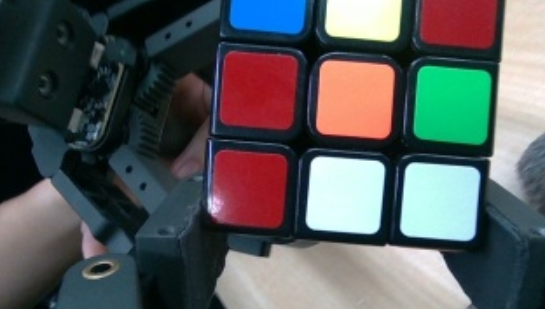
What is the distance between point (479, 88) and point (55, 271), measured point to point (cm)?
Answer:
29.8cm
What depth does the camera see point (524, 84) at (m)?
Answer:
0.225m
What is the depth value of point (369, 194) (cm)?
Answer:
7.2cm
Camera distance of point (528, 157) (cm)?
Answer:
16.9cm
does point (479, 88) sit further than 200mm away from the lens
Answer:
no
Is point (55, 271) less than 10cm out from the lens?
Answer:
no
